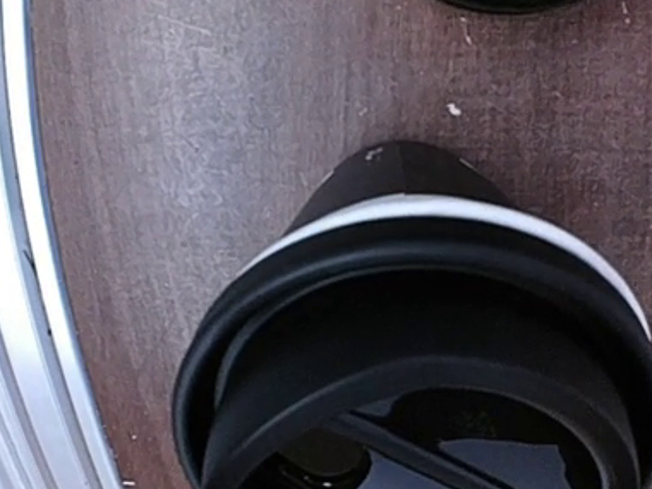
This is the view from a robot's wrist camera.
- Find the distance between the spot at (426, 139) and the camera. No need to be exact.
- I'd say 19cm.
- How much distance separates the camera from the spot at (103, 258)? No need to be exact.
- Somewhere near 22cm.
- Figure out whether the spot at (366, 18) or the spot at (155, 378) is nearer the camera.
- Going with the spot at (366, 18).
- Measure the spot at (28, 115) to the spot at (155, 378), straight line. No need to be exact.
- Around 12cm, point to point.
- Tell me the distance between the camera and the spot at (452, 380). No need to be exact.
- Somewhere near 7cm.
